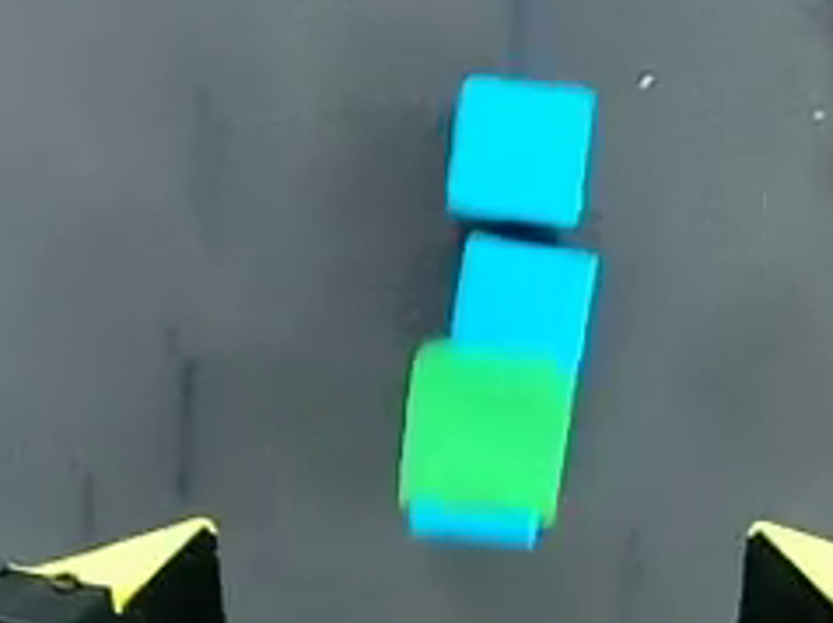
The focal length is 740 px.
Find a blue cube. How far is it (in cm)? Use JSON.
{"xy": [519, 127], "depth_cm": 16.2}
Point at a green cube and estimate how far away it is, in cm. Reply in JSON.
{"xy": [488, 414], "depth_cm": 13.5}
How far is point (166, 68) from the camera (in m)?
0.19
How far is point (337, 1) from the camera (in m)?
0.19
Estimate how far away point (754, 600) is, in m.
0.09
